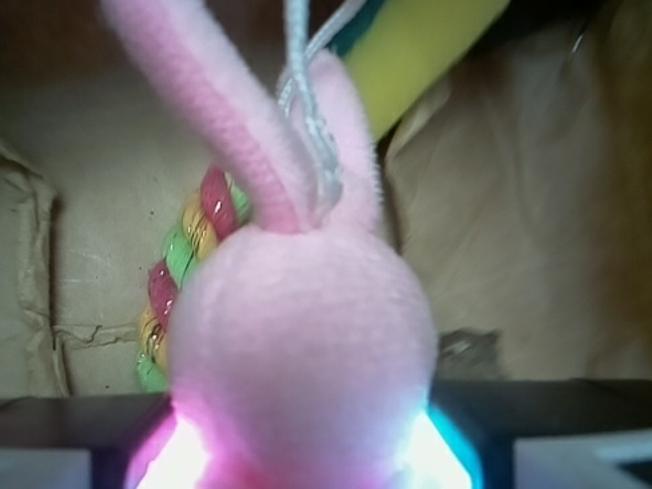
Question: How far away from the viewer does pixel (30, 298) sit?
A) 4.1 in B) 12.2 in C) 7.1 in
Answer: A)

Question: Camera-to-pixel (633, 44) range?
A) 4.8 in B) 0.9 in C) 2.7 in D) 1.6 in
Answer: A)

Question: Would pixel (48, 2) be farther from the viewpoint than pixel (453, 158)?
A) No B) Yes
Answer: A)

